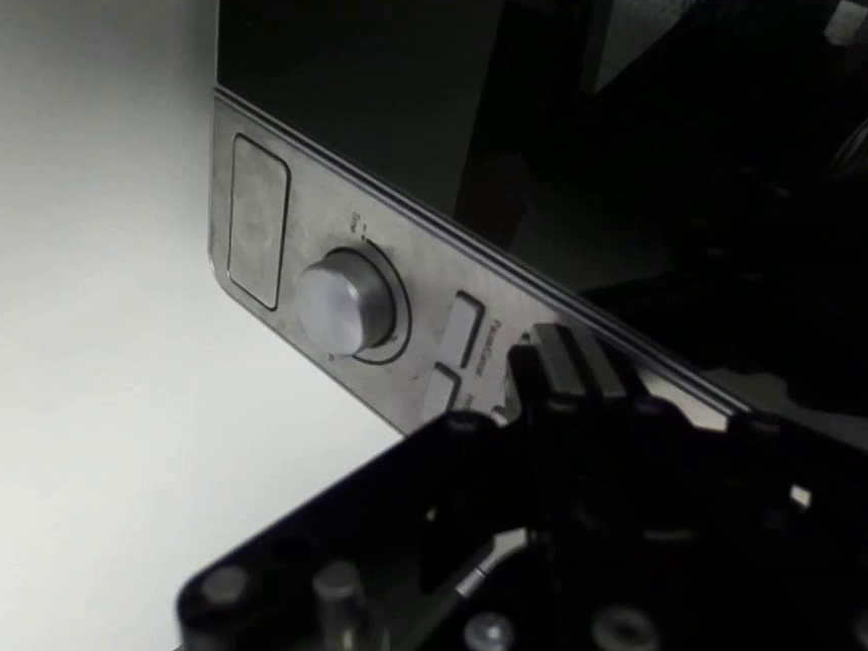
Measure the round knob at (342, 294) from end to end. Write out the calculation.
True span ≈ 3.1 cm
Endpoints: (320, 260), (376, 347)
Span in the image = √((376 - 320)² + (347 - 260)²) = 103 px
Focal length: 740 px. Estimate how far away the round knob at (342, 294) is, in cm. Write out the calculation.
Depth = focal length · true span / span in the image = 740 · 3.1 / 103 = 22.3 cm
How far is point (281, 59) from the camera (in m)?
0.21
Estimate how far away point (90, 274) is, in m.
0.26
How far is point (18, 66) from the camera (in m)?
0.20
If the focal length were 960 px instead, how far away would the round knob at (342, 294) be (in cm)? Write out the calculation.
Depth = focal length · true span / span in the image = 960 · 3.1 / 103 = 28.9 cm
